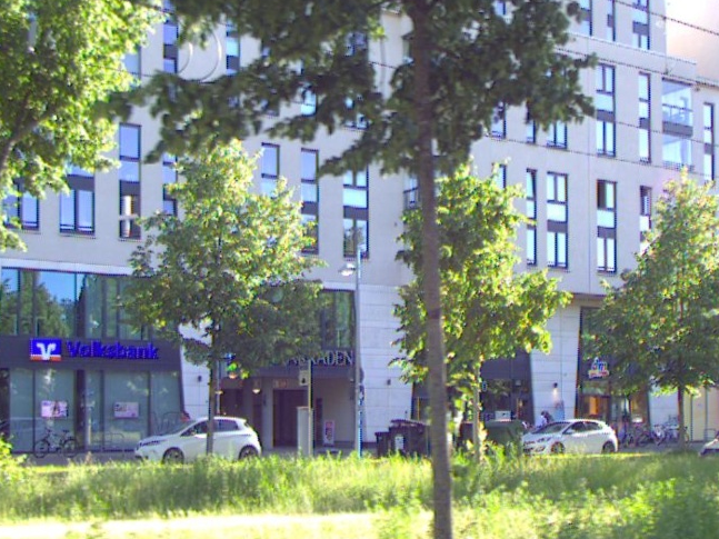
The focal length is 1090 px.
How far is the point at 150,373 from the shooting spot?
44.4 metres

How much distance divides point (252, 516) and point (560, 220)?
43636mm

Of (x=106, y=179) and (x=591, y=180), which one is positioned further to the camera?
(x=591, y=180)

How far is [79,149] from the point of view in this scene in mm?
17675

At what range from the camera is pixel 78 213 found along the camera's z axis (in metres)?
43.1

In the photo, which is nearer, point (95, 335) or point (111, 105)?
point (111, 105)

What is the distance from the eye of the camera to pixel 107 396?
142 feet

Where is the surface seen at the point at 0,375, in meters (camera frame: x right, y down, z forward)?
(-13.77, 3.84, 40.92)

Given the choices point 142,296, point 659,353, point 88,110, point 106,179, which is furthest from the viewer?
point 106,179

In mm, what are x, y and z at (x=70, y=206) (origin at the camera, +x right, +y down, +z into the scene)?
(-11444, -2397, 42939)

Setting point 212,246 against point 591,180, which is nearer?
point 212,246

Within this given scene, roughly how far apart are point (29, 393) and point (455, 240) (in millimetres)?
25606

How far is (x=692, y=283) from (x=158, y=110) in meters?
36.1

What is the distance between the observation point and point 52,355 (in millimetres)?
41921

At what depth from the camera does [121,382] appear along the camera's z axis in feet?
143

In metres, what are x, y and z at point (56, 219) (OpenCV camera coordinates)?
(-11.92, -1.88, 42.48)

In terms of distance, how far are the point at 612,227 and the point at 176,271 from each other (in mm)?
33373

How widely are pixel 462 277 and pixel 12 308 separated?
123ft

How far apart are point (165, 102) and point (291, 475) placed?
10860mm

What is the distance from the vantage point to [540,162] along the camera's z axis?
179 ft

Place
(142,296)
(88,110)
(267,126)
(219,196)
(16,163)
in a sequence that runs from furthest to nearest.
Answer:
(142,296) > (219,196) > (16,163) > (267,126) > (88,110)

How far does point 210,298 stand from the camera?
102ft

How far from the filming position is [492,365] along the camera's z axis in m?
54.4
